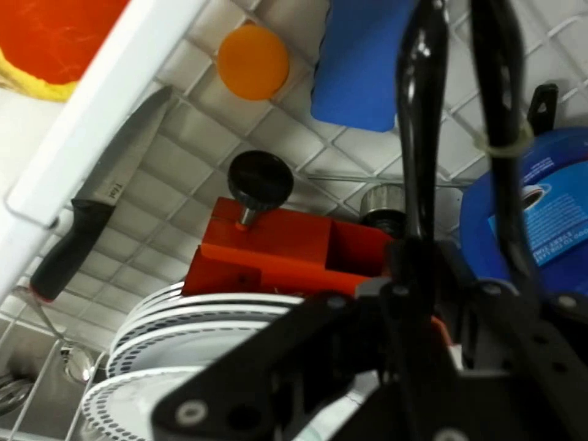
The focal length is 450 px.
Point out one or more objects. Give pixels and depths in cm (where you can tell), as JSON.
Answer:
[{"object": "red block", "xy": [284, 245], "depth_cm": 29.1}, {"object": "blue coffee tub", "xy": [584, 245], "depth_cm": 20.9}, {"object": "dish rack", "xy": [30, 205], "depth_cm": 17.7}, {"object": "blue sheet", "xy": [364, 68], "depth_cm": 23.9}, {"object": "orange cap", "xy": [253, 60], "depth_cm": 25.5}, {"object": "knife", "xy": [106, 184]}]

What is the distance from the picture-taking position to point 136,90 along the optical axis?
0.144 meters

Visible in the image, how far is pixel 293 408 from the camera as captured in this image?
102 millimetres

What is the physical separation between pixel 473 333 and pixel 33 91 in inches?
11.01

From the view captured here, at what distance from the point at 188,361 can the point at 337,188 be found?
6.50 inches

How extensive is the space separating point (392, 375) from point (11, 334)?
0.500 metres

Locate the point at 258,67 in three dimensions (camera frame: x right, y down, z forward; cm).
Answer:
(-1.9, -8.7, 25.7)

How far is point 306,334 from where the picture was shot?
0.105 meters

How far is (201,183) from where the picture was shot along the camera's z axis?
0.343 metres

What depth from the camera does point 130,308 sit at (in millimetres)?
454

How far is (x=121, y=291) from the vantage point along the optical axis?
0.438 meters

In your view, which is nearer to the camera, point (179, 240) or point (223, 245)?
point (223, 245)

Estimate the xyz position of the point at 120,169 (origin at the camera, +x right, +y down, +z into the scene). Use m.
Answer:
(-0.115, -0.034, 0.313)

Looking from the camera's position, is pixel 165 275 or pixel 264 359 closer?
pixel 264 359

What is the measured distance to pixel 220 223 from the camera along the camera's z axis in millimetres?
297

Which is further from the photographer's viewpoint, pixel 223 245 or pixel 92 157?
pixel 223 245

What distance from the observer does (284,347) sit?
10.1cm

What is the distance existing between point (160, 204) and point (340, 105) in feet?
0.573
